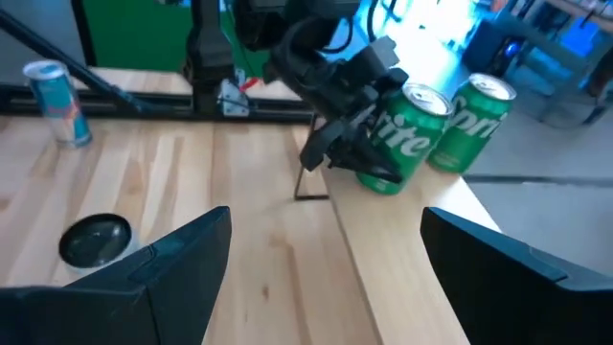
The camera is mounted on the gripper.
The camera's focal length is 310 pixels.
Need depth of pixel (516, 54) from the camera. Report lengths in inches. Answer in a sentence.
The camera is 122.2 inches from pixel (516, 54).
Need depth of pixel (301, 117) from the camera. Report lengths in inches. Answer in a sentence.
The camera is 27.1 inches from pixel (301, 117).
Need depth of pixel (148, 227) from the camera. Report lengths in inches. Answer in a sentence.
The camera is 17.8 inches from pixel (148, 227).
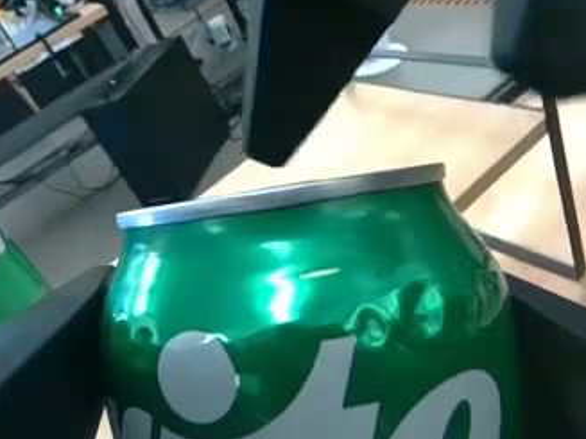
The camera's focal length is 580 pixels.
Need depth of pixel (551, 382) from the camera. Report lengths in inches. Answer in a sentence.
The camera is 3.4 inches from pixel (551, 382).
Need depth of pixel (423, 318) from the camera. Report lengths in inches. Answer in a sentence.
The camera is 3.0 inches from pixel (423, 318).
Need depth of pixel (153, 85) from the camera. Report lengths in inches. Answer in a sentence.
The camera is 96.1 inches from pixel (153, 85).
